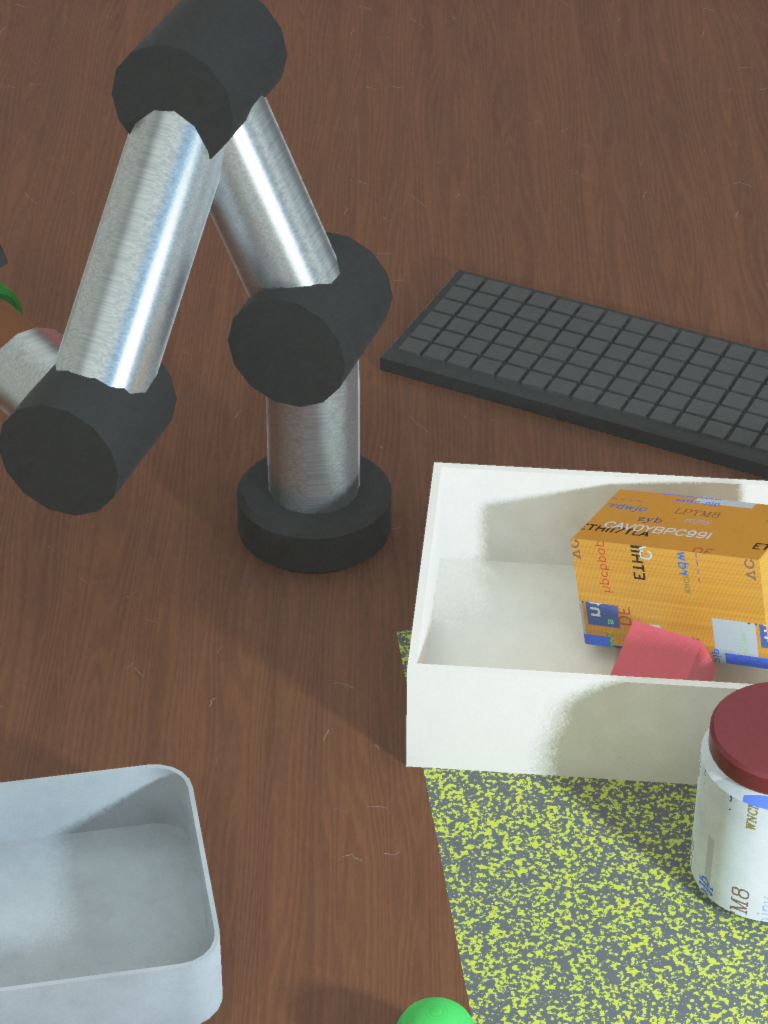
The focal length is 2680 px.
(1) How far does the surface at 25,990 lie from the point of view of this shot? Reply in plain English.
Solution: It's 1.37 m away.
(2) Next, the distance between the surface at 417,341 and the keyboard at pixel 592,369. Reply in plain English.
Solution: My estimate is 0.13 m.
(3) What's the z-distance of the keyboard at pixel 592,369 from the camera? Reply in plain English.
Solution: Roughly 1.87 m from the viewpoint.
